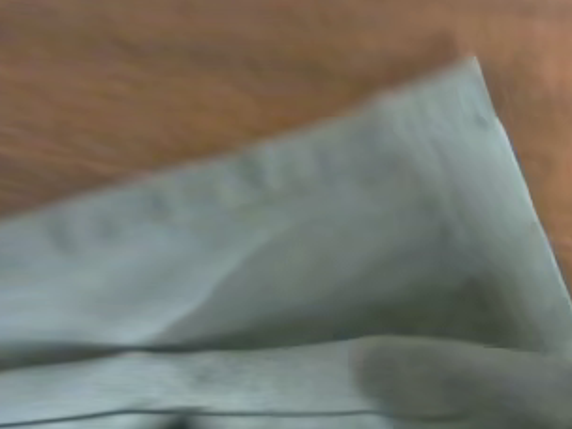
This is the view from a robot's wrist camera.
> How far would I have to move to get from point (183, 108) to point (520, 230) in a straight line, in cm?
~10.3 cm
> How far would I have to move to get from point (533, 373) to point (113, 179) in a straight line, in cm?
~13.1 cm
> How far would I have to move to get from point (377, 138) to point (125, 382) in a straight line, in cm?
~10.1 cm
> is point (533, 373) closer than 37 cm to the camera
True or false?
True.
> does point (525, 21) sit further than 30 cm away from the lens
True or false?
False.
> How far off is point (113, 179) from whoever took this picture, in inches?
Estimated at 7.5 in.
